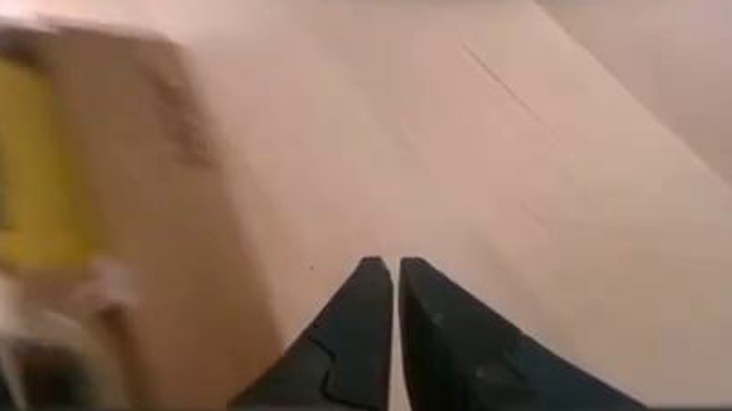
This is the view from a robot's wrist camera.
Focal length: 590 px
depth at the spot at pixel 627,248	125 millimeters.
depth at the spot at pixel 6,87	157 millimeters.
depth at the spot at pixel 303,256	178 millimeters.
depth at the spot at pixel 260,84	183 millimeters.
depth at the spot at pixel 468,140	144 millimeters.
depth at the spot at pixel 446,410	70 millimeters.
